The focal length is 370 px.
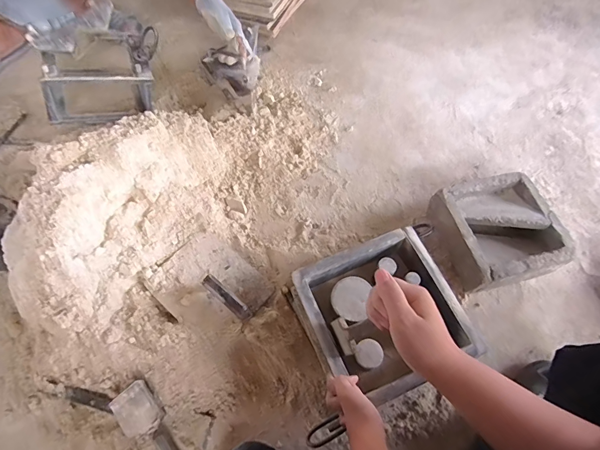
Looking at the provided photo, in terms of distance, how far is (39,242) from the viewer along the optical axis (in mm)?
602

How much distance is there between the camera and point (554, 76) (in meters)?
0.961

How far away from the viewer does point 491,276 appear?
65.9cm

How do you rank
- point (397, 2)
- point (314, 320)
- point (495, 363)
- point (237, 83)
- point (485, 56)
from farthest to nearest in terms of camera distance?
point (397, 2) > point (485, 56) > point (237, 83) > point (495, 363) > point (314, 320)

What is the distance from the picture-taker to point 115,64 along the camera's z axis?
1048mm

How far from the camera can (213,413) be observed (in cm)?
64.7

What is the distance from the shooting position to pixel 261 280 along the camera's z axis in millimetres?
729

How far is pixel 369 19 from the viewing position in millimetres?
1089

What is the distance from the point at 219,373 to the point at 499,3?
1285 mm

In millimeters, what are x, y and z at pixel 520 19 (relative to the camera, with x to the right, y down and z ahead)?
(647, -602, 1070)

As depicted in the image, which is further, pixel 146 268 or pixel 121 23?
pixel 121 23

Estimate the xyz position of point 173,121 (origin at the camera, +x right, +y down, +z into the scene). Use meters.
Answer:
(-0.262, -0.213, 0.756)

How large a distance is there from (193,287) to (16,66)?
88.9cm

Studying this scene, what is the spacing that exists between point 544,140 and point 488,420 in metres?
0.800

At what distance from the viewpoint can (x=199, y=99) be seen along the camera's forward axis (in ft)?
3.194

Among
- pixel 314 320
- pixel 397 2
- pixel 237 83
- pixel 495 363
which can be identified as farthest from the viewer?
pixel 397 2

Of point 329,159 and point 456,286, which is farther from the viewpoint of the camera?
point 329,159

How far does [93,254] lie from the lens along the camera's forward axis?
0.657 metres

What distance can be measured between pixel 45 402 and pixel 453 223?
81.6 cm

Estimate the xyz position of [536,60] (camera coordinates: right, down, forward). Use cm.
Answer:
(64.2, -44.6, 99.1)

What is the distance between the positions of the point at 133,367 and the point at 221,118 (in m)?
0.562

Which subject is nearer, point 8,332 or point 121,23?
point 8,332

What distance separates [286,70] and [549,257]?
0.781m
